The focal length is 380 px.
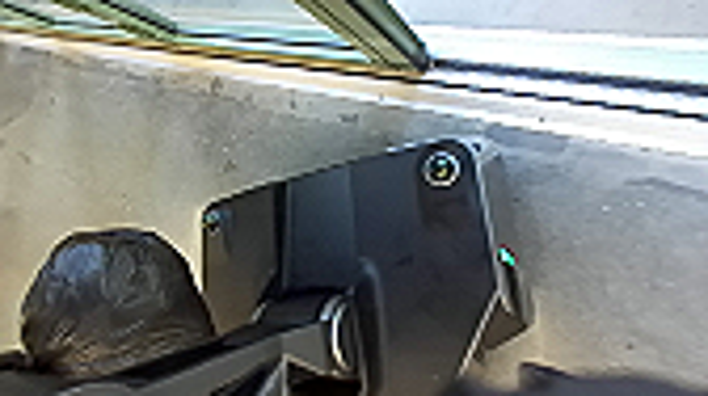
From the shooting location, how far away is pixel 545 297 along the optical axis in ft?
2.529

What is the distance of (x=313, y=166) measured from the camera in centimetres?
108.3

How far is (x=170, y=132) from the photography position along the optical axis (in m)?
1.426

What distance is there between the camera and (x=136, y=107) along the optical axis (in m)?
1.546

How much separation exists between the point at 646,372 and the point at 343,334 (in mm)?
556

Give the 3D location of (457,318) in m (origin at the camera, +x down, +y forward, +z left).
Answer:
(0.180, 0.569, -0.156)

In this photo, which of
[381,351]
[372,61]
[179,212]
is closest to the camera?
[381,351]

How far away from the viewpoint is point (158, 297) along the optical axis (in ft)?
1.780

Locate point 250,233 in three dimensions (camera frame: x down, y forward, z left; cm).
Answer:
(7.9, 83.4, 22.4)

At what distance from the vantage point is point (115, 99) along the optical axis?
1.626 metres

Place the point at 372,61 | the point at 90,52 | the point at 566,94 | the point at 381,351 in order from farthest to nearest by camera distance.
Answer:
1. the point at 90,52
2. the point at 372,61
3. the point at 566,94
4. the point at 381,351

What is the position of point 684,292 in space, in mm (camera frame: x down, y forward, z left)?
(168, 670, -586)

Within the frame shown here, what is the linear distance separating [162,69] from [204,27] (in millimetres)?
310

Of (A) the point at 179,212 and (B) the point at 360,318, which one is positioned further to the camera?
(A) the point at 179,212

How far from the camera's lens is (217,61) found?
4.289ft

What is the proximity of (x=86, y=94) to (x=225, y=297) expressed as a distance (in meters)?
1.481

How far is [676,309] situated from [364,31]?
767mm

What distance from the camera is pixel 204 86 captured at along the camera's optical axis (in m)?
1.336

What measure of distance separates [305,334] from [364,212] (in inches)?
9.32

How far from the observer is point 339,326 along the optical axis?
59.4 cm

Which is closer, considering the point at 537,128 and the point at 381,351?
the point at 381,351

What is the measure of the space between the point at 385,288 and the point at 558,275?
0.378 metres

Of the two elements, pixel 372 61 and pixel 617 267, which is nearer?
pixel 617 267
